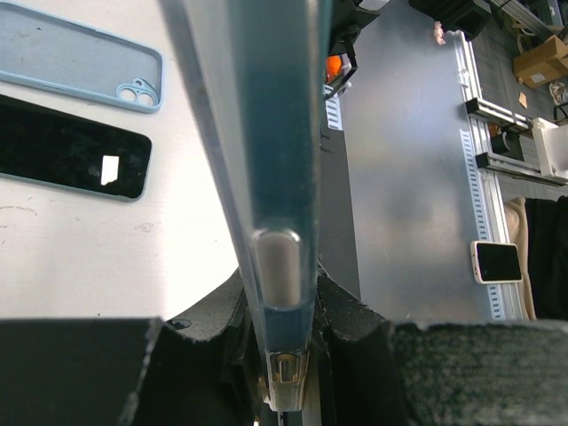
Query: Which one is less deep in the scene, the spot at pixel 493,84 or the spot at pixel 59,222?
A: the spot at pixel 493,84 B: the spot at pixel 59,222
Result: B
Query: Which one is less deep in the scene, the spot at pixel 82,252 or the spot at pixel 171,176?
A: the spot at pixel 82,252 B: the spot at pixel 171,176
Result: A
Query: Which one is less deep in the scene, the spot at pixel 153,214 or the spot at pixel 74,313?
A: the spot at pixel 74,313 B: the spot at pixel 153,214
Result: A
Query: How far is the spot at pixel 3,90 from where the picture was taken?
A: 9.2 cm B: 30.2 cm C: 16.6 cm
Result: B
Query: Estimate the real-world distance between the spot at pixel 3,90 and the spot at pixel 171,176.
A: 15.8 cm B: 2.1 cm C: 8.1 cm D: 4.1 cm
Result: A
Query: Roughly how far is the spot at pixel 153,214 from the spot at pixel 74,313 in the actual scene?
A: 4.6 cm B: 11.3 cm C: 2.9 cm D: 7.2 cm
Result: B
